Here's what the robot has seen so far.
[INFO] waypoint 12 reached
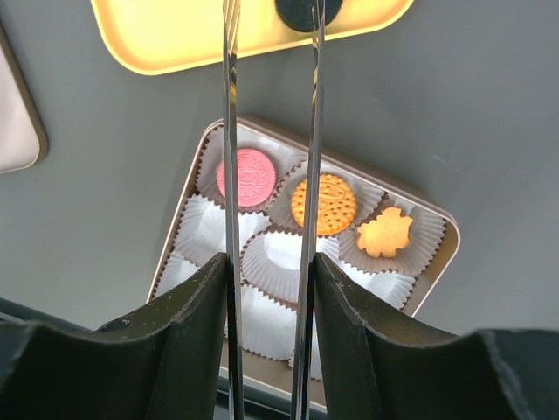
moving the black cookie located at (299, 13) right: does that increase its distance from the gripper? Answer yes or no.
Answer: yes
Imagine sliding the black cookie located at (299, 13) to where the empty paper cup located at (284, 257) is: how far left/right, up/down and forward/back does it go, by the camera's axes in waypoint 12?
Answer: left by 0.4 in, down by 6.6 in and forward by 1.8 in
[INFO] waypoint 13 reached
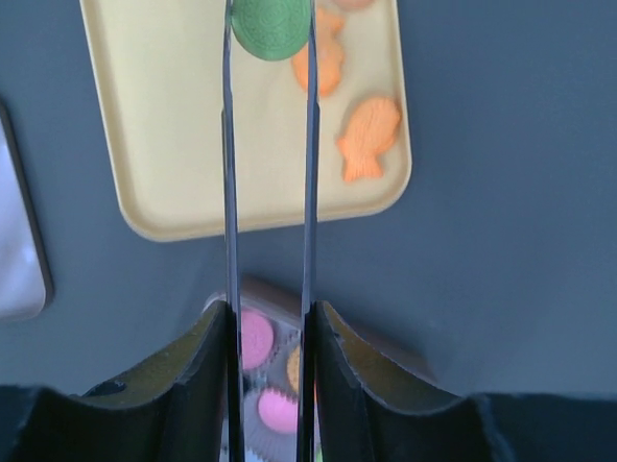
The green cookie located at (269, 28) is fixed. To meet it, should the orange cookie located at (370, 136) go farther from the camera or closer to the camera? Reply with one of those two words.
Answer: closer
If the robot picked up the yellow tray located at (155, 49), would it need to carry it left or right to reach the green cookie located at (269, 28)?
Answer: right
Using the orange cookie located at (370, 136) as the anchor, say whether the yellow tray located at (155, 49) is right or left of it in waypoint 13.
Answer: left
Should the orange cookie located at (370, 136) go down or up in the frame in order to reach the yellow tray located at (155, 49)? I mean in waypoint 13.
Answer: up
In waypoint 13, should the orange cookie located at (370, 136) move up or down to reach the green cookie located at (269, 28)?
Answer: up
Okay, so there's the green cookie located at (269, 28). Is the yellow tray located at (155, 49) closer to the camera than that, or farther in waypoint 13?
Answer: farther
